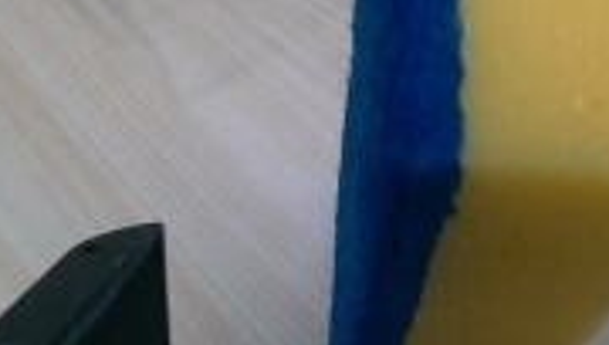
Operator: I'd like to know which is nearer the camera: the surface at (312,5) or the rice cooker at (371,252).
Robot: No rice cooker visible
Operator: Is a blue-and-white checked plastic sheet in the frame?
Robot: No
Operator: sponge visible?
Robot: Yes
Operator: How far from the camera would you say the surface at (549,103) is?
Robot: About 6.6 centimeters
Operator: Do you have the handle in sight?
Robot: No
